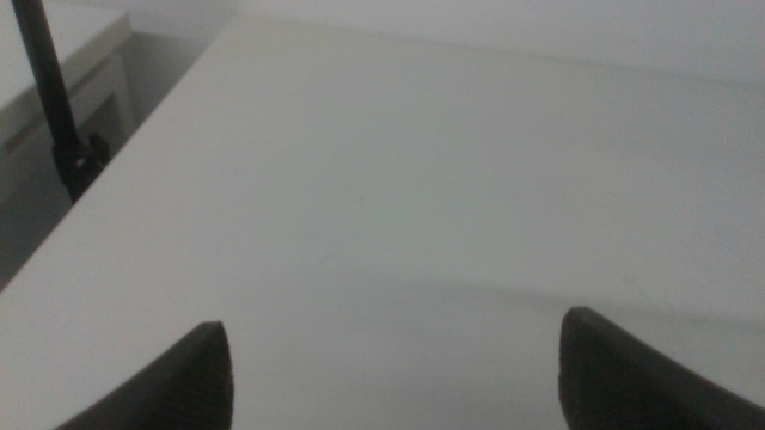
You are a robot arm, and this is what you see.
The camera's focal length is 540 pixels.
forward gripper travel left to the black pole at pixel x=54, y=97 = 30 cm
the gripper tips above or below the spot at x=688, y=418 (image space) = Above
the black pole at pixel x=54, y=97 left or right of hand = Left
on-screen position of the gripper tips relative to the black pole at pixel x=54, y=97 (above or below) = Below
